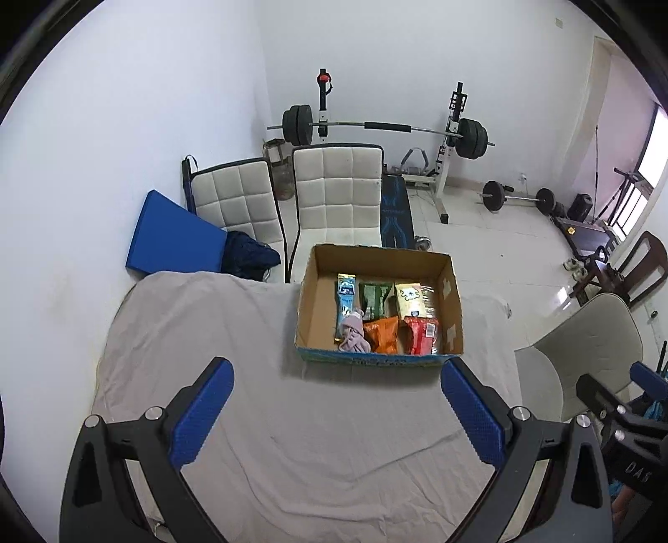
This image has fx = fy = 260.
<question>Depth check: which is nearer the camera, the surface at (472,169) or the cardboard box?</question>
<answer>the cardboard box</answer>
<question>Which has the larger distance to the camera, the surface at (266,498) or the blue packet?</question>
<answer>the blue packet</answer>
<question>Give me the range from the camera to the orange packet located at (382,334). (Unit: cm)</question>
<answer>about 52.6cm</answer>
